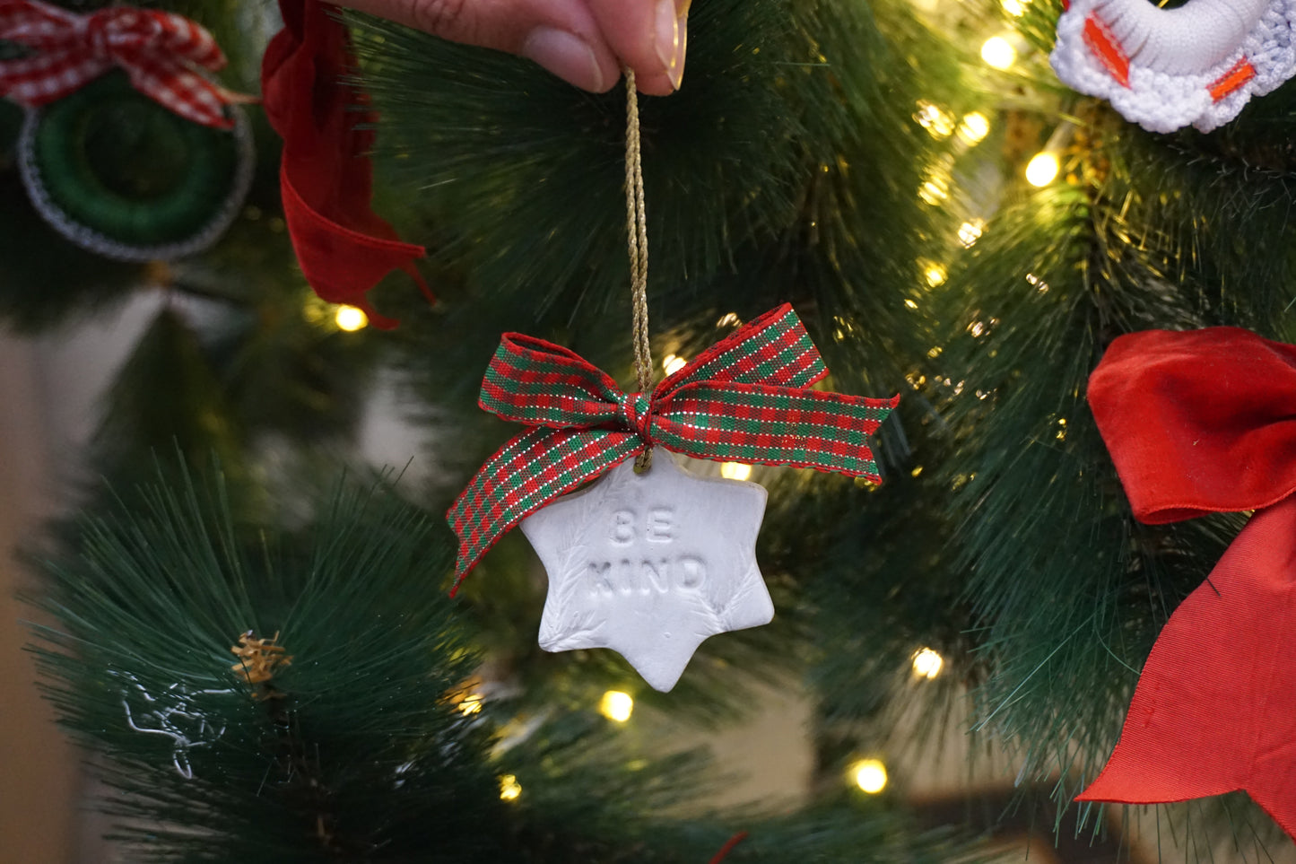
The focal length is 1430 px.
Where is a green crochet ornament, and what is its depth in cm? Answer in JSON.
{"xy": [133, 173], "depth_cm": 47.8}
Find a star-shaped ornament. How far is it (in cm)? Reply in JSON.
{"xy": [649, 564], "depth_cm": 33.1}
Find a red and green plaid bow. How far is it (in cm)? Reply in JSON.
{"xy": [673, 416], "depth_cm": 32.4}
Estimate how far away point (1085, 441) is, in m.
0.341
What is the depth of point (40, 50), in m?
0.455
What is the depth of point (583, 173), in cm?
35.2
